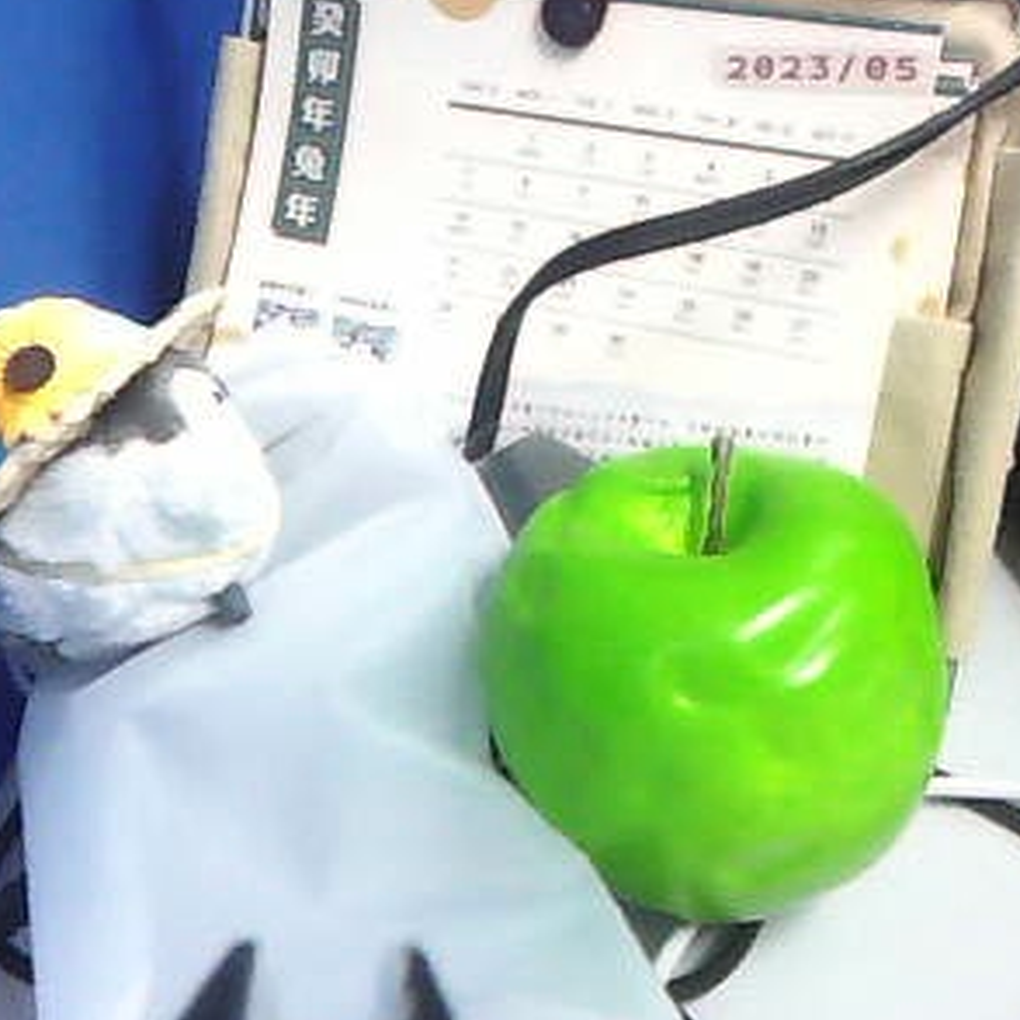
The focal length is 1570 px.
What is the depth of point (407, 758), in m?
0.265
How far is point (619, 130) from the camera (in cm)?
35.2
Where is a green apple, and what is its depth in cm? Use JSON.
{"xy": [723, 719], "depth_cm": 24.5}
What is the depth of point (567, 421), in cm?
35.9
